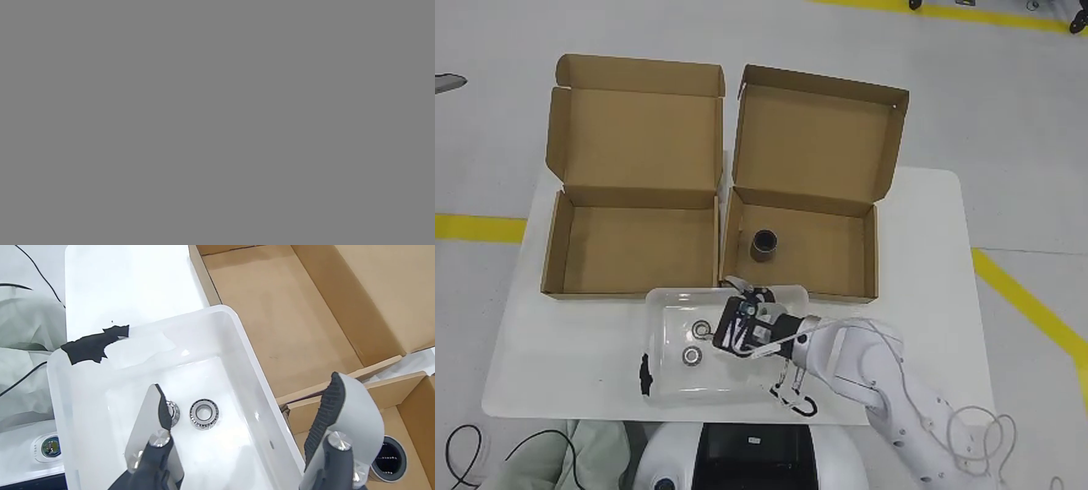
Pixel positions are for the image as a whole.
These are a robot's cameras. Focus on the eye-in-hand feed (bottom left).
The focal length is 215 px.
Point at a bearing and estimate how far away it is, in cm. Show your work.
Location: (203, 414)
Edge pixels: (204, 399), (204, 429)
Span in pixels = 429 - 399 = 30 px
Actual span ≈ 3.9 cm
Depth = focal length · actual span / span in pixels = 215 · 3.9 / 30 = 27.9 cm
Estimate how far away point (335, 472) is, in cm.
7.2
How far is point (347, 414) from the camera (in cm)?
8.7
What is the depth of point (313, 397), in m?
0.242
